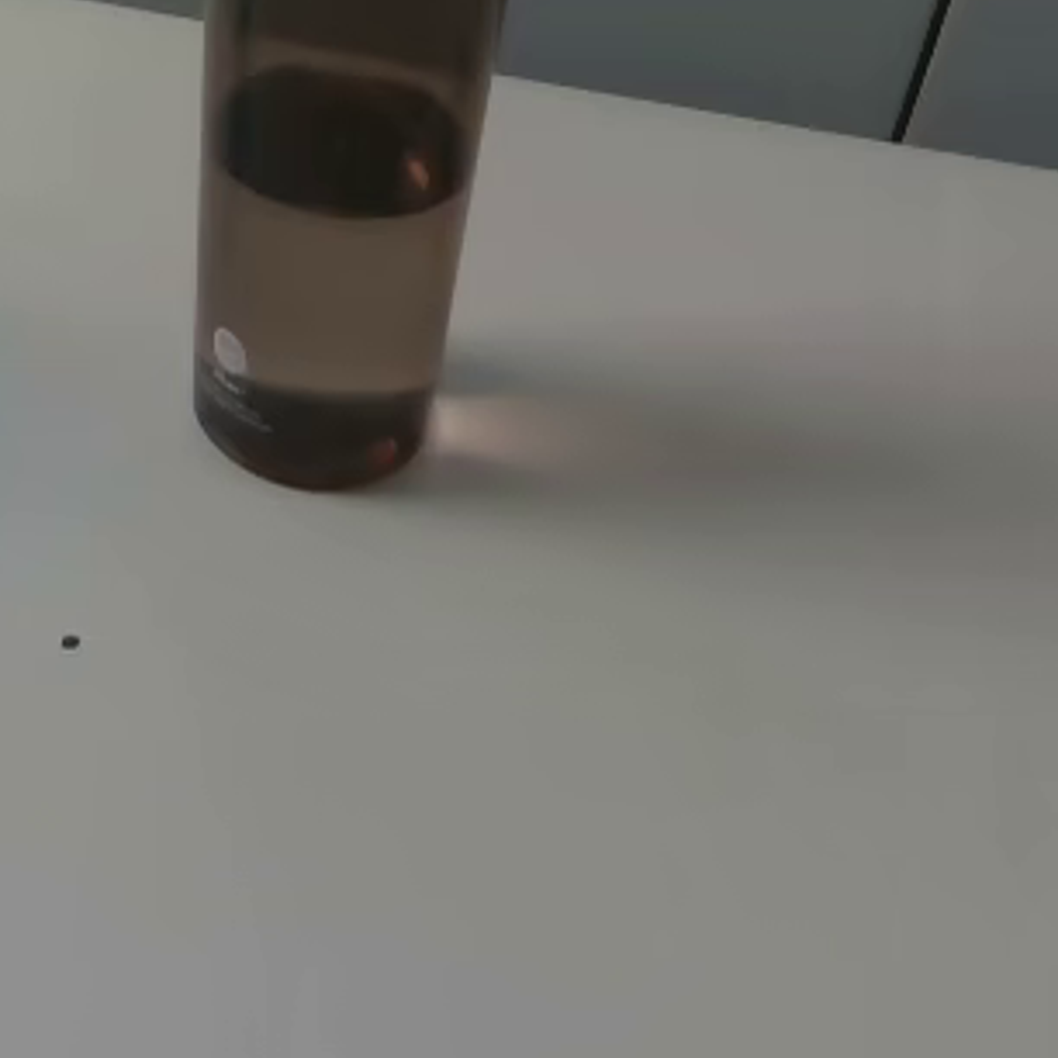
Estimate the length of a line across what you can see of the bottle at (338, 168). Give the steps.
Real size ~ 5.9 cm
Opposite edges: (204, 163), (470, 173)
Size in pixels = sqrt((470 - 204)**2 + (173 - 163)**2) = 266 px
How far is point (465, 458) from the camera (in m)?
0.544
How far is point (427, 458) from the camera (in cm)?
54.1
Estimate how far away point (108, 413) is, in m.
0.538
